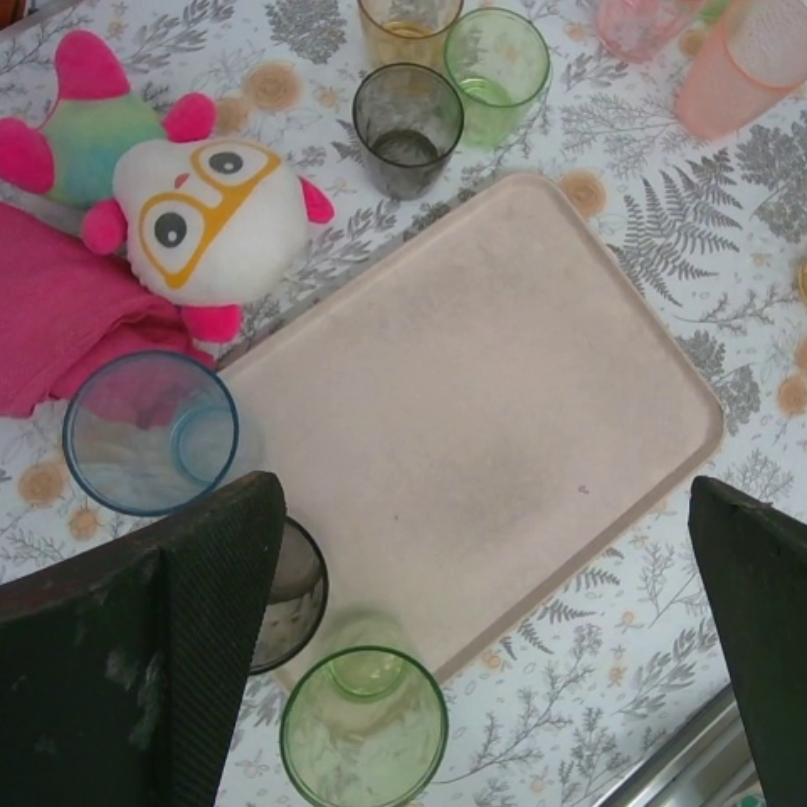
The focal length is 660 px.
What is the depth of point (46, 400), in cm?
40.7
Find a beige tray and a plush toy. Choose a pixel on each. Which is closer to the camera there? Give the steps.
Beige tray: pixel (486, 407), depth ≈ 49.4 cm
Plush toy: pixel (209, 217), depth ≈ 39.9 cm
Depths: 39.9 < 49.4
Answer: plush toy
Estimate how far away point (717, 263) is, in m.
0.539
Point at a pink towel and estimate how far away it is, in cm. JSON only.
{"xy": [41, 310], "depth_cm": 39.0}
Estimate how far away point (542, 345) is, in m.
0.506
